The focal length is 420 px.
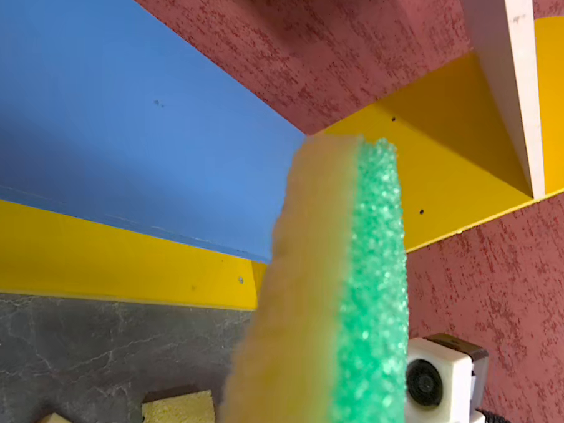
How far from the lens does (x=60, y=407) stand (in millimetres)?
369

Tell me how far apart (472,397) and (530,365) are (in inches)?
25.25

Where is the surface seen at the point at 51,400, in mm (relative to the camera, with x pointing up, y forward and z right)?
(-140, 366, -176)

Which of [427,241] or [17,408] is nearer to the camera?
[17,408]

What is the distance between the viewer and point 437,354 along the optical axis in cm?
18.2

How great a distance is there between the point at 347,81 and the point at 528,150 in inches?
19.05

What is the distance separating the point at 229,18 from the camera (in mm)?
608

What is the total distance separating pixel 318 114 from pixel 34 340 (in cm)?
60.5

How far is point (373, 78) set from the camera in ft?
2.500

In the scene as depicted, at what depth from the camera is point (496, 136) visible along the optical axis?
459 mm

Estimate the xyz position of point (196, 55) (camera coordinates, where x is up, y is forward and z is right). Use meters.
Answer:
(0.144, 0.447, -0.079)

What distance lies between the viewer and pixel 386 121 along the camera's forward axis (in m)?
0.549

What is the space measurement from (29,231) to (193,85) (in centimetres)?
17.9

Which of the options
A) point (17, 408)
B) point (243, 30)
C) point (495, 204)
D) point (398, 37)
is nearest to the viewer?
point (17, 408)

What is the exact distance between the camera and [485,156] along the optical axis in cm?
46.3

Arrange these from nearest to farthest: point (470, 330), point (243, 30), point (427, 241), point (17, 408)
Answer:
point (17, 408)
point (427, 241)
point (243, 30)
point (470, 330)

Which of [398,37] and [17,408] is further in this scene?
[398,37]

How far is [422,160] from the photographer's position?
0.508 m

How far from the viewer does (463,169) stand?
0.474 m

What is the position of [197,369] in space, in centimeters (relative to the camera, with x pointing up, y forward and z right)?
(-16.6, 49.1, -8.9)

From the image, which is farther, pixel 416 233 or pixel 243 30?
pixel 243 30

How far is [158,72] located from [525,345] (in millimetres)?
709

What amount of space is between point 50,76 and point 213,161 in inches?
5.46
